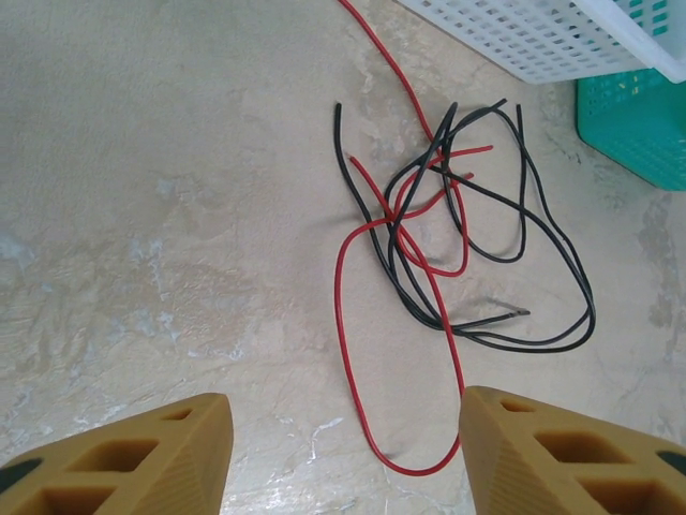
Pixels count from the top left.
Point <61, 47>: less than 0.3 meters from camera?
[1] Yes
[2] No
1
How far into the scene is point <445, 76>, counting from the camera?
[1] 0.304 meters
[2] 0.664 meters
1
Which is nearer to us in this shot, point <399, 497> or point <118, 396>?
[1] point <399, 497>
[2] point <118, 396>
2
Find the distance between point <480, 402> and the camera.
[1] 0.082 meters
[2] 0.141 meters
[3] 0.244 meters
[4] 0.422 meters
1
